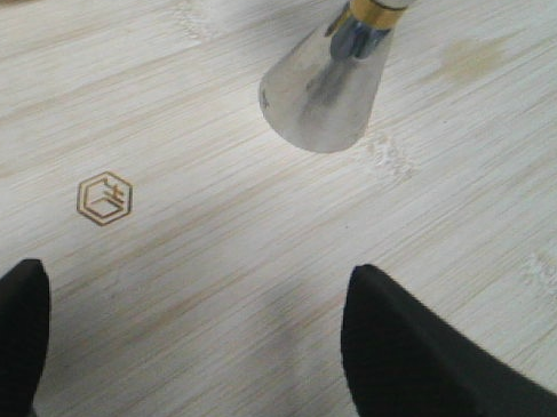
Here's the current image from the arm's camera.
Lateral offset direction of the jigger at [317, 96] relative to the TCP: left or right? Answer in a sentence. The side of the gripper that the jigger at [317, 96] is on is the right.
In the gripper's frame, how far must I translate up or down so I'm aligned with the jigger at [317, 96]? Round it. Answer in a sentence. The gripper's vertical error to the jigger at [317, 96], expressed in its own frame, is 2cm up.
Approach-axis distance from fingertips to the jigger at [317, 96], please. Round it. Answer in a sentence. Measured along the approach axis, the fingertips are short of the jigger at [317, 96] by 8cm.
